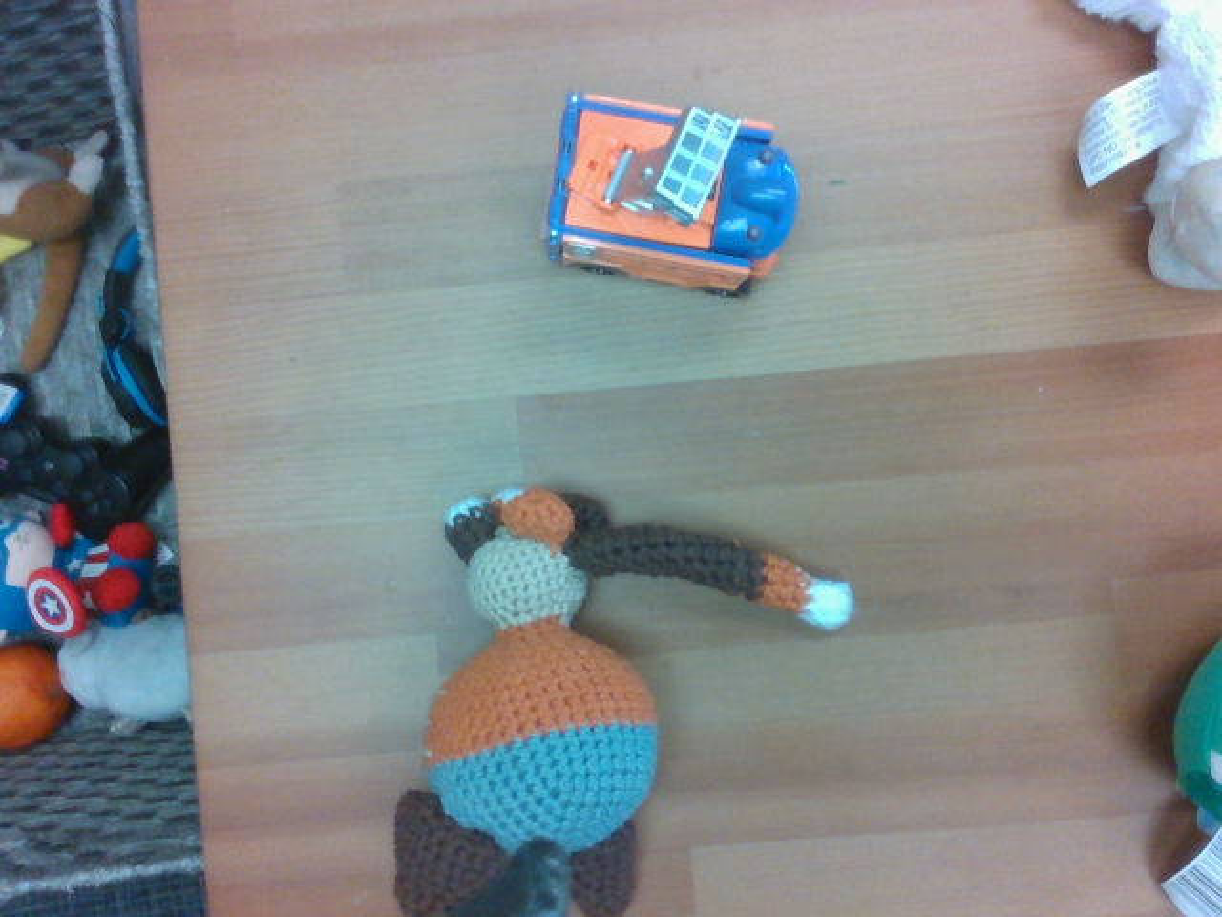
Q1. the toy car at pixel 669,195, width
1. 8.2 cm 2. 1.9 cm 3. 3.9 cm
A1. 1.

